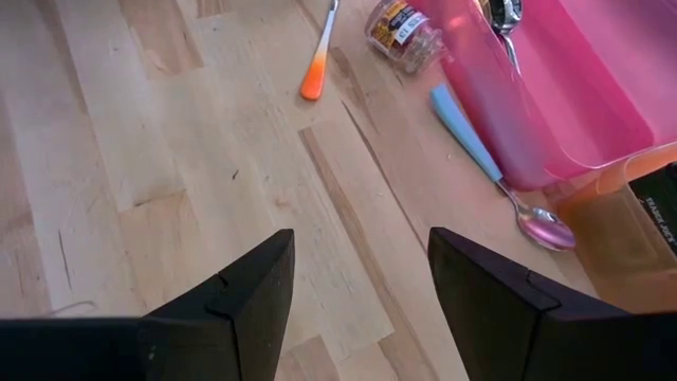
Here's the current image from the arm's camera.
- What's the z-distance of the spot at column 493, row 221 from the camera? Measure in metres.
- The camera is 0.256 metres from the spot at column 493, row 221.
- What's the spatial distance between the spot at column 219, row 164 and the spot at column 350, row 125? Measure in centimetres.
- My estimate is 10.2 centimetres.
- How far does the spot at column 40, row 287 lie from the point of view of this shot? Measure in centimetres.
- That's 20.0 centimetres.
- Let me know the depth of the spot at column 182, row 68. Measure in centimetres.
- I'd estimate 26.6 centimetres.
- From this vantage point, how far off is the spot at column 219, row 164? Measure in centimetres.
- About 24.2 centimetres from the camera.
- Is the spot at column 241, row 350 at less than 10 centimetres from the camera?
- yes
